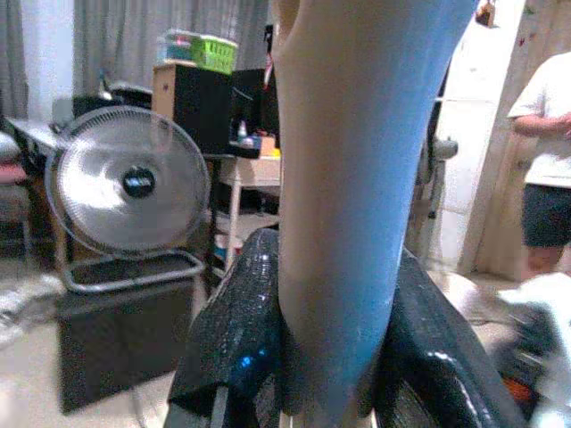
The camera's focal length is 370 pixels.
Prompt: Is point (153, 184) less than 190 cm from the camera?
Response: yes

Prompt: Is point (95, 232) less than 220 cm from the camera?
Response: yes

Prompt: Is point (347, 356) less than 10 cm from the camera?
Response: yes

